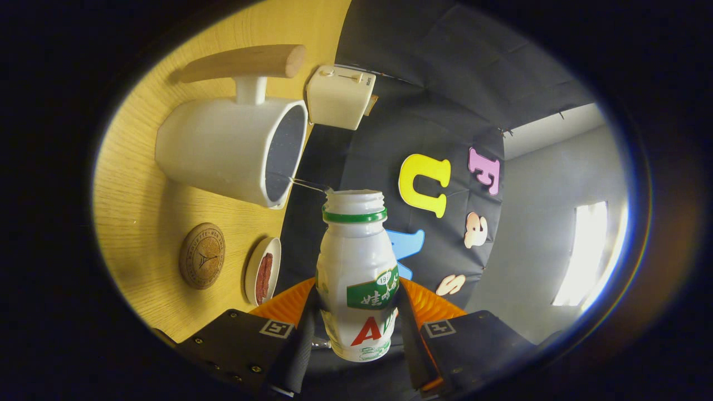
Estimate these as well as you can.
**Question:** closer one? the spot at pixel (414, 206) / the spot at pixel (298, 94)
**Answer:** the spot at pixel (298, 94)

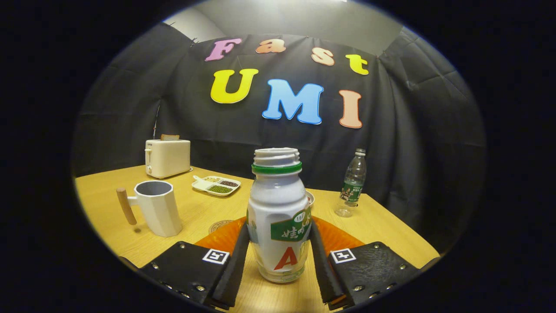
**Question:** closer one? the spot at pixel (332, 61) / the spot at pixel (277, 248)
**Answer:** the spot at pixel (277, 248)

